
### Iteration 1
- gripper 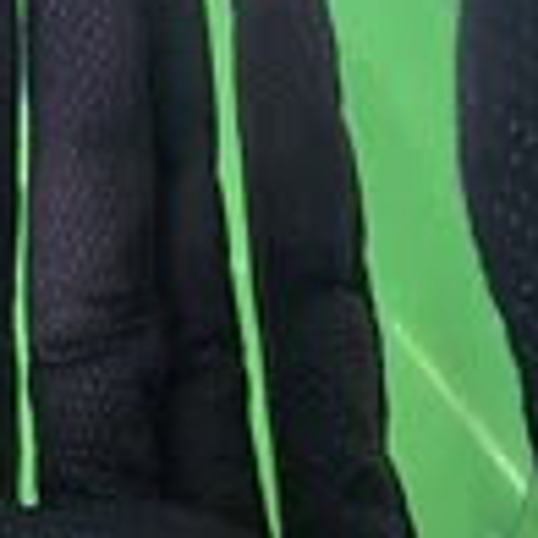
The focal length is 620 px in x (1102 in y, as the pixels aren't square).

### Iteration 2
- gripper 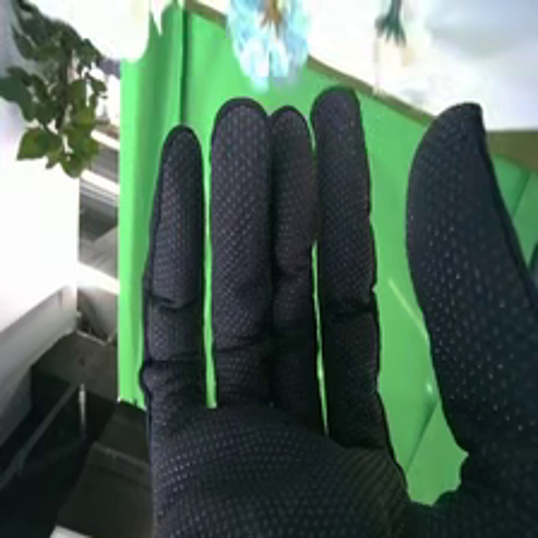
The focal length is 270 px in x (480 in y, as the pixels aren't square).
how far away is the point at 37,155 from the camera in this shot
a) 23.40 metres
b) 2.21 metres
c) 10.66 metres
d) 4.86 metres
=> b
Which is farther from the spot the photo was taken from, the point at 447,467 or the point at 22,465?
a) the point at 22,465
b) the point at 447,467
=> a
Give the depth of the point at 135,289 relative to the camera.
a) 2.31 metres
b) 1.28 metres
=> b
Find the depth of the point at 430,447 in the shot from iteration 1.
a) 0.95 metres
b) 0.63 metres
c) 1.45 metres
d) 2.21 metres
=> c

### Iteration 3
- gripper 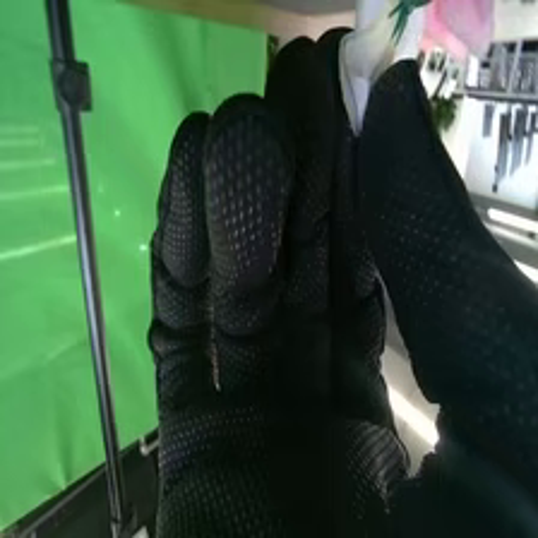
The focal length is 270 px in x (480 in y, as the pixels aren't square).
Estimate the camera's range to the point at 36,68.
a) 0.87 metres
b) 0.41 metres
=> a

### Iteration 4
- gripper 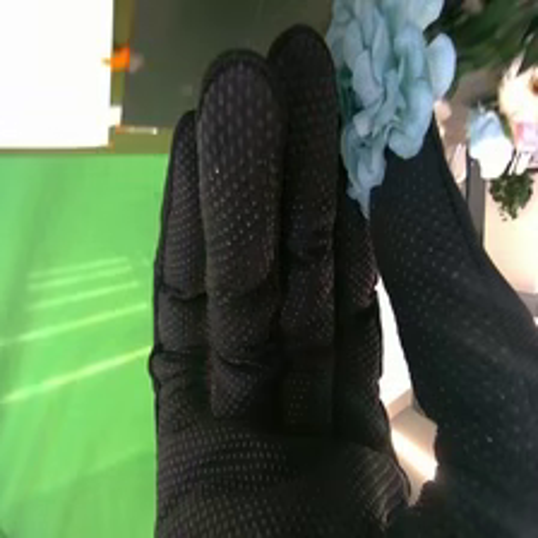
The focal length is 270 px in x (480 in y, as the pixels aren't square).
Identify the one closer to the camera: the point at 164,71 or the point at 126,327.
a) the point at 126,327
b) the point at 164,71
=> b
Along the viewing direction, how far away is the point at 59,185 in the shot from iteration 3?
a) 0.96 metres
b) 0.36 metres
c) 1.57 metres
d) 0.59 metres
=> a
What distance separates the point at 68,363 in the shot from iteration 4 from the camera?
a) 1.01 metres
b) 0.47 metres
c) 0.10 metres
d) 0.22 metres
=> a
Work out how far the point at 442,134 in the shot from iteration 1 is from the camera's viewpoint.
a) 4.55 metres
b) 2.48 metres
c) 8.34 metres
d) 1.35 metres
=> d
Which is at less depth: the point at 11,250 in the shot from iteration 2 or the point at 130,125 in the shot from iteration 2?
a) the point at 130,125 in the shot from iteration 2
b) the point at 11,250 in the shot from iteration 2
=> a
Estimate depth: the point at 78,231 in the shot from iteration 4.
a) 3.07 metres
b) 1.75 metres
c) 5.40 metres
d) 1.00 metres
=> d
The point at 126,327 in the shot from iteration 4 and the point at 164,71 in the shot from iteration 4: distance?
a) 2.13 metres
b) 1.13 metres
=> b
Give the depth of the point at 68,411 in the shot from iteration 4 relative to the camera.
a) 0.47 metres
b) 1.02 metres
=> b
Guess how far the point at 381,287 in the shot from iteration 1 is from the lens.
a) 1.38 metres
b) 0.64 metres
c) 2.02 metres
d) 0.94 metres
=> a
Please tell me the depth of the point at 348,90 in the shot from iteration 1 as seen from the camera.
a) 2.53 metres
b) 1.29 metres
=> b
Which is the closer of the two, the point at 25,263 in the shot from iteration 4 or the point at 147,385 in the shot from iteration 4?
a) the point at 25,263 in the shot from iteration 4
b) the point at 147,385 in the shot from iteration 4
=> a
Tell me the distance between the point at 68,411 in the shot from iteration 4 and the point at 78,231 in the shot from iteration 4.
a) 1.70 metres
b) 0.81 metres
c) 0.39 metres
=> c
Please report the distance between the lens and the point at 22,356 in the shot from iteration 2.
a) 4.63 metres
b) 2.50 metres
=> b
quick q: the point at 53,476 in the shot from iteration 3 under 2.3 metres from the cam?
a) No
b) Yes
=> b
